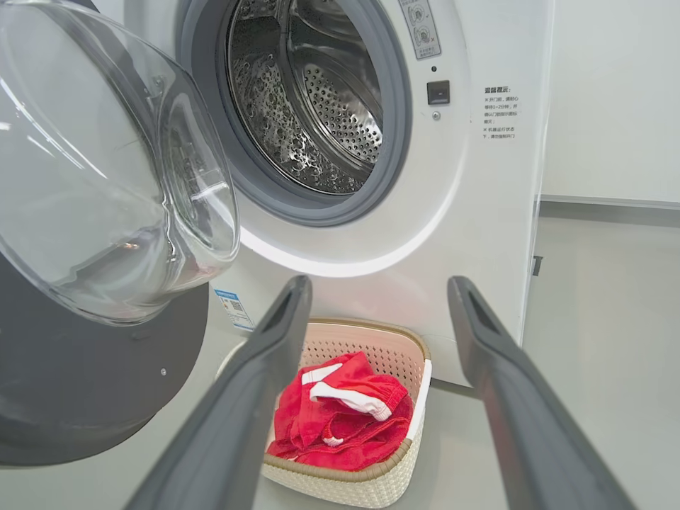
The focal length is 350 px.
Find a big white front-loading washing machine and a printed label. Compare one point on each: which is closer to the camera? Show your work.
Big white front-loading washing machine: pixel (418, 140), depth ~ 35.7 cm
Printed label: pixel (503, 107), depth ~ 29.0 cm
Comparison: 29.0 < 35.7
Closer to the camera: printed label
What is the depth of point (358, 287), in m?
0.50
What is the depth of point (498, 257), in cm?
37.5
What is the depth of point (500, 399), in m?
0.07
